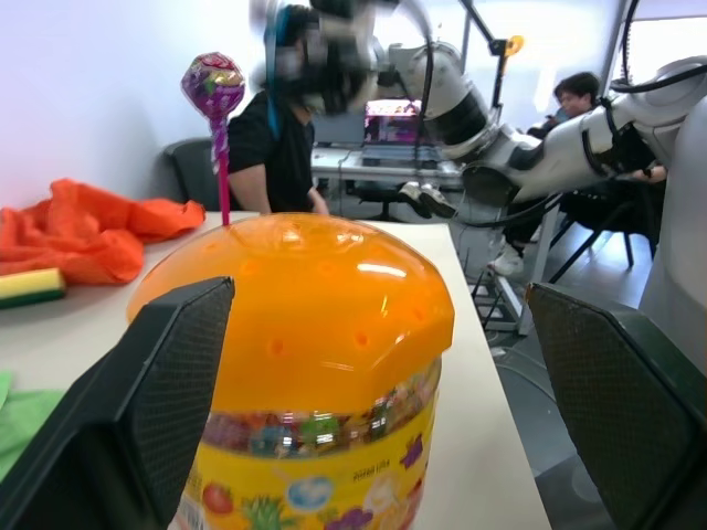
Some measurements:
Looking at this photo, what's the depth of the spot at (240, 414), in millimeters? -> 154 millimeters or so.
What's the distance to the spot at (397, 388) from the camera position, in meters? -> Around 0.17 meters.
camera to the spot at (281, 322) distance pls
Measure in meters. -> The spot at (281, 322) sits about 0.15 meters away.
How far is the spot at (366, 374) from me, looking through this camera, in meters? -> That's 0.15 meters.
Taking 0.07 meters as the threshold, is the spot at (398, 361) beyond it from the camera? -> yes
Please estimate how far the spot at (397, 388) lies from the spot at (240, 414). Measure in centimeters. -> I'd say 6 centimeters.
